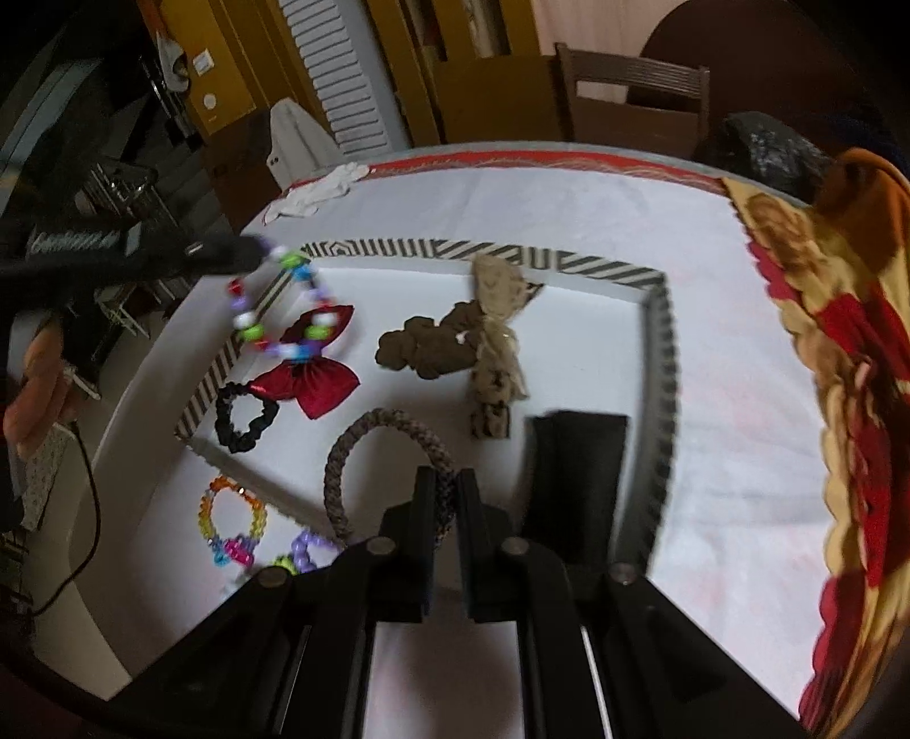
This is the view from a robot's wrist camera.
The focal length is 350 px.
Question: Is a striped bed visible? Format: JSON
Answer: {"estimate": false}

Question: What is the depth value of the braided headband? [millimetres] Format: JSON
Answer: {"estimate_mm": 135}

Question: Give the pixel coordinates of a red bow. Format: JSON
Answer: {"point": [310, 370]}

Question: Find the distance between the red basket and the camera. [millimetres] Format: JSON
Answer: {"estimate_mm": null}

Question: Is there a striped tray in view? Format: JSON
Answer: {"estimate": true}

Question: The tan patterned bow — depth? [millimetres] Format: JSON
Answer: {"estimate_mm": 207}

